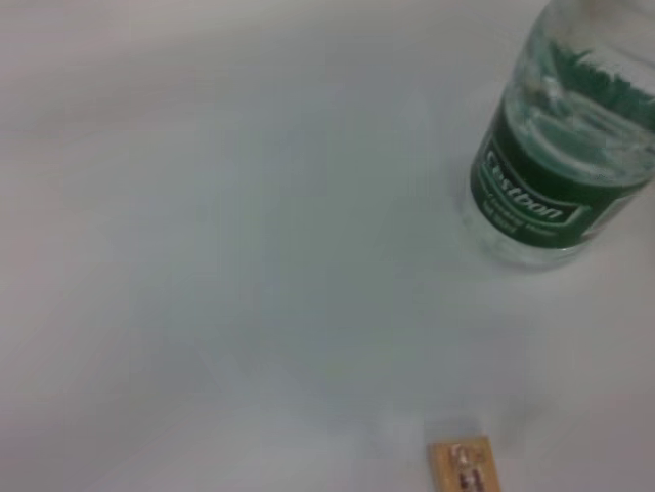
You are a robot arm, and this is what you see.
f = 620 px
From this vantage point, how far off is the bottle at (x=564, y=155)?
about 195 mm
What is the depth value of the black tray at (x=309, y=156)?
not visible
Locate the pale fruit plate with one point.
not in frame
